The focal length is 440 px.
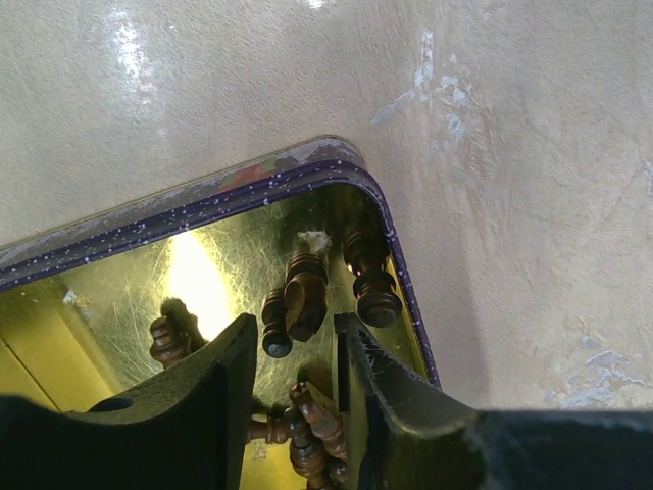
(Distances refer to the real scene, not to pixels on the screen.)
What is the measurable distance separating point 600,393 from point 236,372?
0.645 ft

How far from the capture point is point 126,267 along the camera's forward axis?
17.6cm

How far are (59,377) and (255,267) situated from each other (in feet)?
0.358

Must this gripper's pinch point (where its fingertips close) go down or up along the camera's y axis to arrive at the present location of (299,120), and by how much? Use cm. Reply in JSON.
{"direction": "up", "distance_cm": 7.1}

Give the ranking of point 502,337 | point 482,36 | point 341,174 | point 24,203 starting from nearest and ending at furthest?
point 341,174 < point 482,36 < point 24,203 < point 502,337

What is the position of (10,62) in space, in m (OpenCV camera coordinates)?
(-0.108, -0.062, 0.148)

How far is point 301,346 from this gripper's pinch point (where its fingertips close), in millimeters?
48

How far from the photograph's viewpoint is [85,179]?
164 mm

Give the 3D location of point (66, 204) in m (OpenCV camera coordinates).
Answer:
(-0.101, -0.016, 0.168)

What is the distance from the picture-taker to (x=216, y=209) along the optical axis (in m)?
0.116

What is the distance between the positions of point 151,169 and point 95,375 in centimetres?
10.3

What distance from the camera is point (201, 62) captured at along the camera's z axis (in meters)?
0.149

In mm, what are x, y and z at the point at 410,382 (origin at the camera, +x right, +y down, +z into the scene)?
(18, 29, 93)

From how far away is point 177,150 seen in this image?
0.161 m

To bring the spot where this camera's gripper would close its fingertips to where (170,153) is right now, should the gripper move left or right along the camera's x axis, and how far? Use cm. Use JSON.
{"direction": "left", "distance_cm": 4.9}

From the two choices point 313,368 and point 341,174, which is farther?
point 313,368

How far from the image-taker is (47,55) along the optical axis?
14.8 cm

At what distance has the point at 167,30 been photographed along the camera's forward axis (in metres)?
0.145

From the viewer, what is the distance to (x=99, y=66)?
14.9 cm

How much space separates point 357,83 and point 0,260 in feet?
0.458

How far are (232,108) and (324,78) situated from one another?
34 mm

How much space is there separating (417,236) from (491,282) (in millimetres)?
39

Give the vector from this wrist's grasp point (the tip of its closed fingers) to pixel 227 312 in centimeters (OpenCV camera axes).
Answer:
(-3.4, 0.2, 3.8)

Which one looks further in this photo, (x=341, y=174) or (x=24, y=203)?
(x=24, y=203)

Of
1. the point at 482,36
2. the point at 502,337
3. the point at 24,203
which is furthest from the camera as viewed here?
the point at 502,337

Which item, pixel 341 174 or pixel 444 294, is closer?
pixel 341 174

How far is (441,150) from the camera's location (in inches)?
6.40
